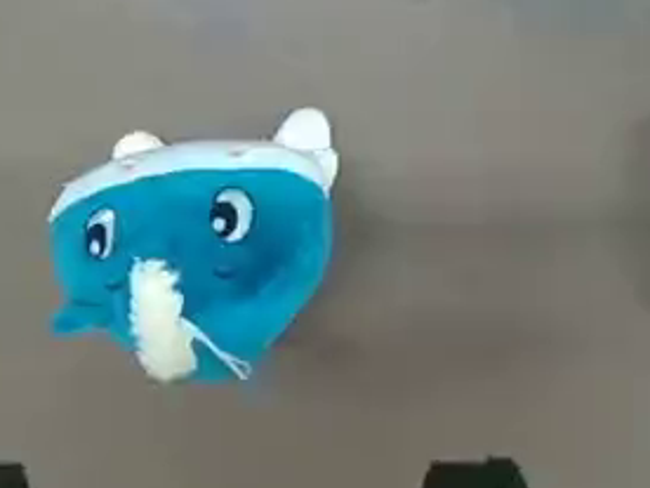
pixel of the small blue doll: <272, 255>
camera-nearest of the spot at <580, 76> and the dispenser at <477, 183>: not visible
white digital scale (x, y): not in this picture
